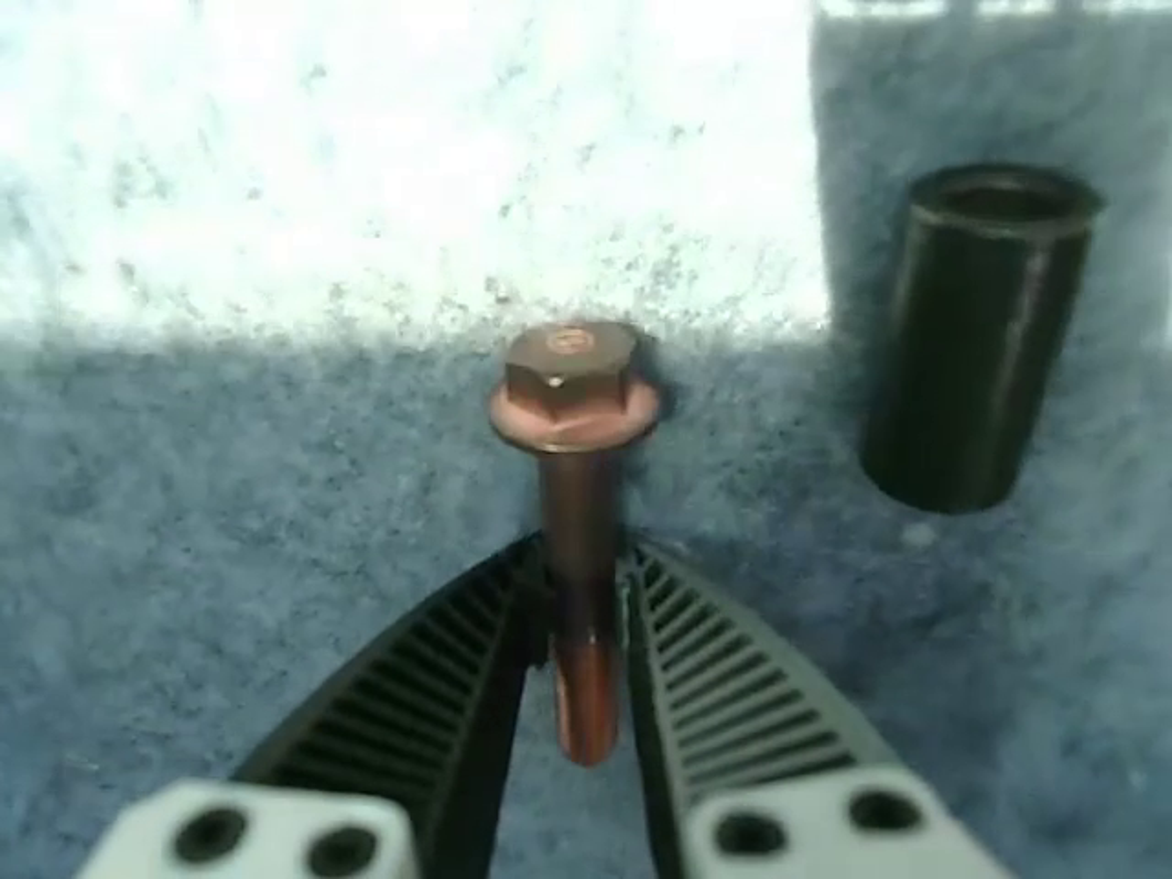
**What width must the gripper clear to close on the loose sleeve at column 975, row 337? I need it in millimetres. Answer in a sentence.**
The estimated width of the loose sleeve at column 975, row 337 is 17mm.

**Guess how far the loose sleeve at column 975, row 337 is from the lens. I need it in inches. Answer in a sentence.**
Measured from the camera, the loose sleeve at column 975, row 337 is 3.2in away.

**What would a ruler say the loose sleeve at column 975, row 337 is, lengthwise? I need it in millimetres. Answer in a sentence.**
The longest visible dimension of the loose sleeve at column 975, row 337 is 38mm.

